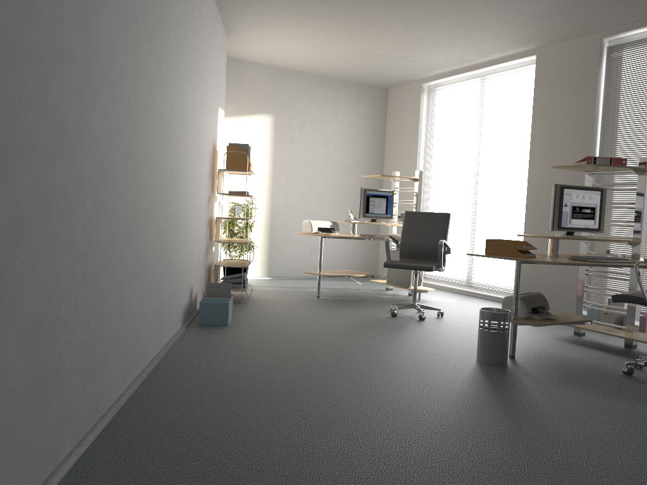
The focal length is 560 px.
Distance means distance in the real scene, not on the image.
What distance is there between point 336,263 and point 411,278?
2136 millimetres

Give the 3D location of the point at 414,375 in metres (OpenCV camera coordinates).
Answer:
(0.57, 0.83, 3.50)

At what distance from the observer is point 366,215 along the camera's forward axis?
6863 millimetres

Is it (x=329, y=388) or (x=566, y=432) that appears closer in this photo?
(x=566, y=432)

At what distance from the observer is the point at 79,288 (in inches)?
84.9

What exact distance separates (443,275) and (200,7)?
4802 millimetres

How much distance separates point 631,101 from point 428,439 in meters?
4.62

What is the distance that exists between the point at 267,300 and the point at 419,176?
2.45m

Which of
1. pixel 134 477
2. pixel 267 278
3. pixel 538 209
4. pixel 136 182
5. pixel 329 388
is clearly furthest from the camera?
pixel 267 278

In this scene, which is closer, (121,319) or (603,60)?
(121,319)

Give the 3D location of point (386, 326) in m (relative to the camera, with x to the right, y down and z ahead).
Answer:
(0.56, 0.75, 4.98)

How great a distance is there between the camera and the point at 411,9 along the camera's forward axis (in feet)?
17.8

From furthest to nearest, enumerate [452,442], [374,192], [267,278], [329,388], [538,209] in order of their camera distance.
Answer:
1. [267,278]
2. [374,192]
3. [538,209]
4. [329,388]
5. [452,442]

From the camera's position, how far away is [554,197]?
4484 mm

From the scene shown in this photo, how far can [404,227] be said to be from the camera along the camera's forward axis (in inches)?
232

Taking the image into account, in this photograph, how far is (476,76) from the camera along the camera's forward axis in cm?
744

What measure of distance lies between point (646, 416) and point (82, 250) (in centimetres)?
289

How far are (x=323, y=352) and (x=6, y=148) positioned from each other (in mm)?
2765

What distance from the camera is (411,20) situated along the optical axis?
5.73 meters

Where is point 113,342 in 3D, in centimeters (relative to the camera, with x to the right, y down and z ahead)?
(-98, 47, 263)

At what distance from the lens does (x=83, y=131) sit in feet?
6.95

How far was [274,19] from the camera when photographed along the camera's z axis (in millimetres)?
5902

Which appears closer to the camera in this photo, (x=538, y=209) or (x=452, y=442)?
(x=452, y=442)
